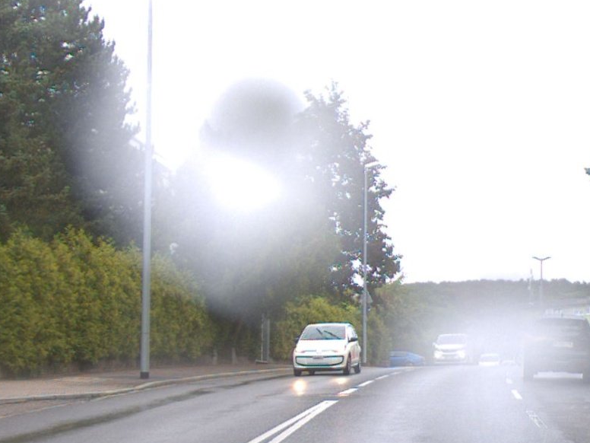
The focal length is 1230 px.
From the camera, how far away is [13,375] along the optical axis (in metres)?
26.3

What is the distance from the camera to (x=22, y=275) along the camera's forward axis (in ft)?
88.7

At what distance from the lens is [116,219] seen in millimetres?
41432

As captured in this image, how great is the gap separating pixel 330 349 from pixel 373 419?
19.3 m

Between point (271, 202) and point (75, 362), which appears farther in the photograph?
point (271, 202)

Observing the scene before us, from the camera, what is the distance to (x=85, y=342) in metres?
31.3

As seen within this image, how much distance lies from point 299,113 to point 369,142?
181 inches

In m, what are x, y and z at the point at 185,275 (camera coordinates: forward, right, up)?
(41.71, -3.61, -1.72)

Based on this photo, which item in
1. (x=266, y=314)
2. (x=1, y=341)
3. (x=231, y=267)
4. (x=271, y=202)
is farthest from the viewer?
(x=266, y=314)

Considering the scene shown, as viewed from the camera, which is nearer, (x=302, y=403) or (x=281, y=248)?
(x=302, y=403)

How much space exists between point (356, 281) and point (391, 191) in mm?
5522

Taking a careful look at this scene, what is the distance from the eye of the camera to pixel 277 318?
54384 millimetres

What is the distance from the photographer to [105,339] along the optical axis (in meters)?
32.9

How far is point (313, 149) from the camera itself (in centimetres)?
7060

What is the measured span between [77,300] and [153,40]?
6188mm

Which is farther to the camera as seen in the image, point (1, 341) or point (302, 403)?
point (1, 341)

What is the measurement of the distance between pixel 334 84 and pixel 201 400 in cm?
5261

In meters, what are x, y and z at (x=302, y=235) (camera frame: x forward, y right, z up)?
(46.98, 0.30, -0.52)

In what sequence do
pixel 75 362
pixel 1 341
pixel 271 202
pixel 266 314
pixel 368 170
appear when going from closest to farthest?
1. pixel 1 341
2. pixel 75 362
3. pixel 271 202
4. pixel 266 314
5. pixel 368 170

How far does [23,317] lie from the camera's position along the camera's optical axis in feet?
88.2

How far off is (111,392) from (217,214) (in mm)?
22185

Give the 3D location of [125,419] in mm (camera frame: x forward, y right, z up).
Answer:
(16737, -2244, -2520)

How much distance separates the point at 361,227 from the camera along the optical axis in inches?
2766
